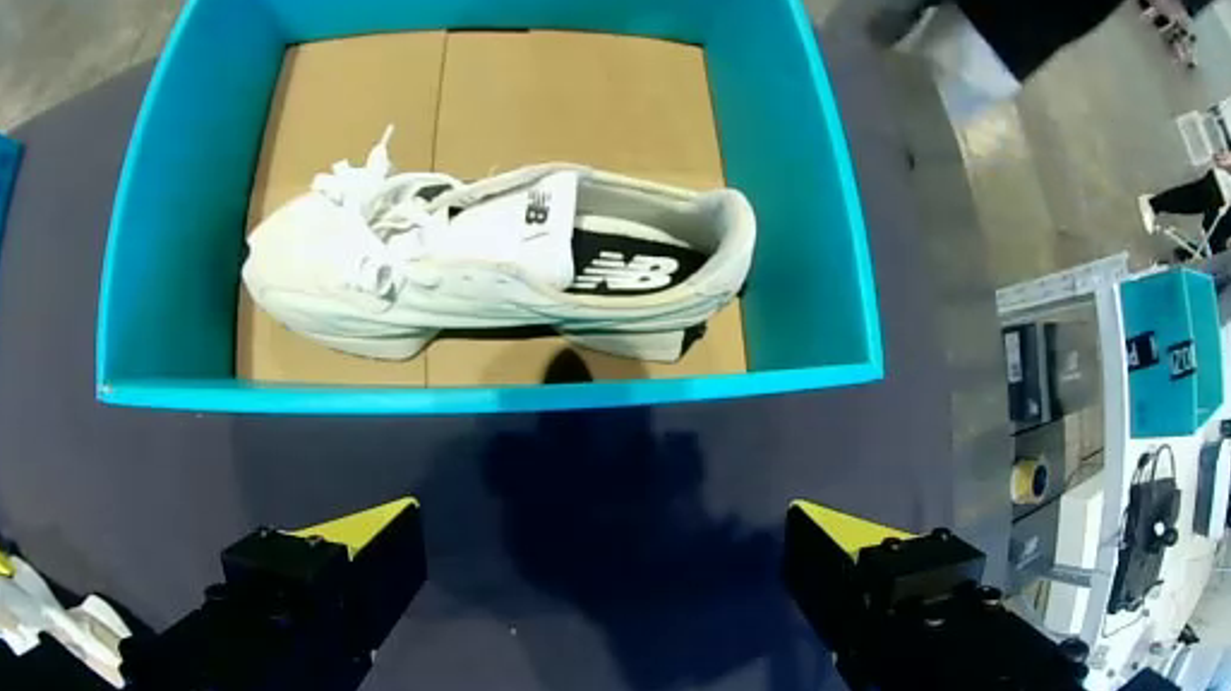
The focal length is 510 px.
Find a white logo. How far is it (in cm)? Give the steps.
Location: (613, 274)
Edge pixels: (587, 270), (671, 275)
Span in pixels = sqrt((671 - 587)^2 + (275 - 270)^2) = 84 px
True span: about 4.5 cm
Distance = focal length * true span / span in pixels = 510 * 4.5 / 84 = 27.3 cm
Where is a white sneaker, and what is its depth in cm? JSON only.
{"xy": [377, 262], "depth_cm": 21.9}
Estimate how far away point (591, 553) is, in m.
0.305
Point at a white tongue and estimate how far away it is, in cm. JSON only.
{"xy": [521, 229], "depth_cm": 20.9}
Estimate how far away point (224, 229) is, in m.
0.260
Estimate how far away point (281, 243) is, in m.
0.233
